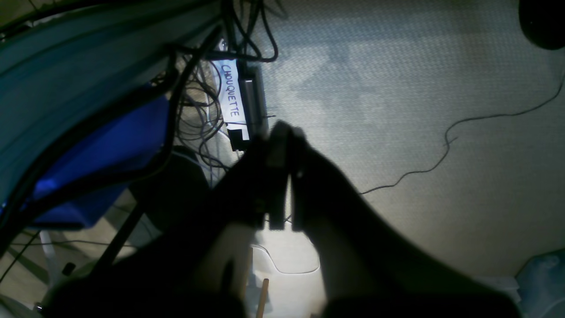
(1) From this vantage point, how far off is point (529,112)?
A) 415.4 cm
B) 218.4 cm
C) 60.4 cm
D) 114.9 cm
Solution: C
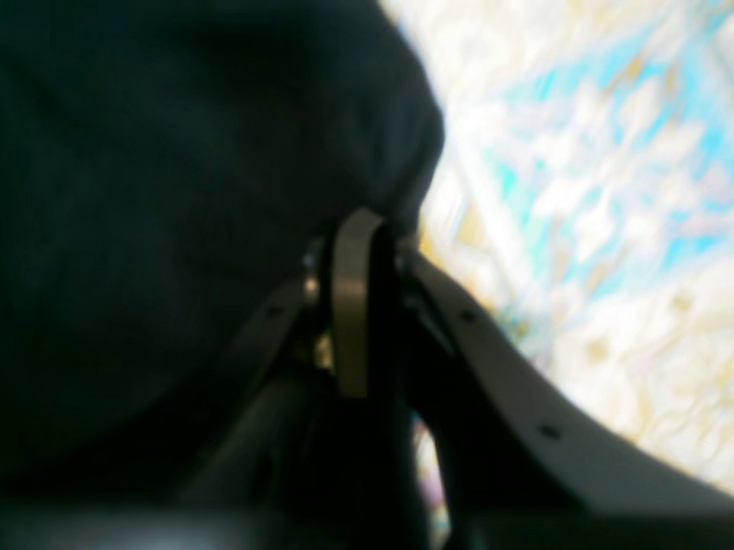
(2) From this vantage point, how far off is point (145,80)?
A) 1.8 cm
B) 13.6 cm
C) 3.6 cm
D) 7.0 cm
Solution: B
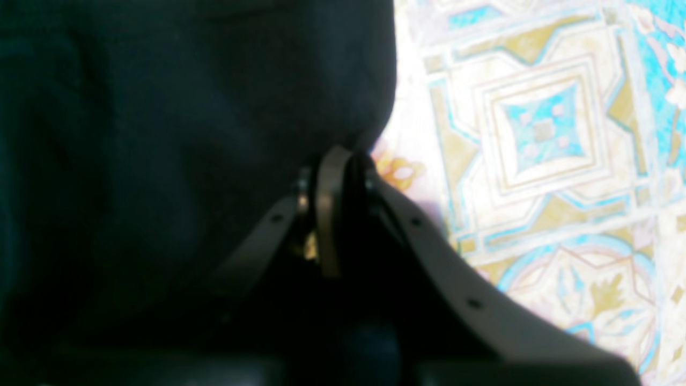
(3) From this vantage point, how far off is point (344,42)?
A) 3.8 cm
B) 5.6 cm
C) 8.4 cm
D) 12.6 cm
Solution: D
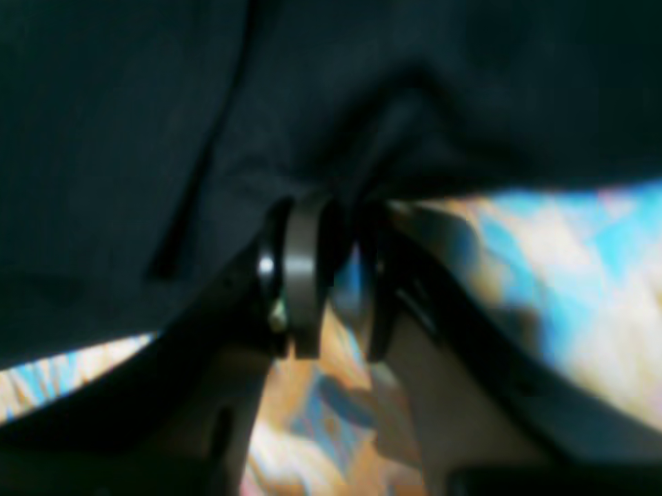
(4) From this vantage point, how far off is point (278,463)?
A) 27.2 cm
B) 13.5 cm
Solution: B
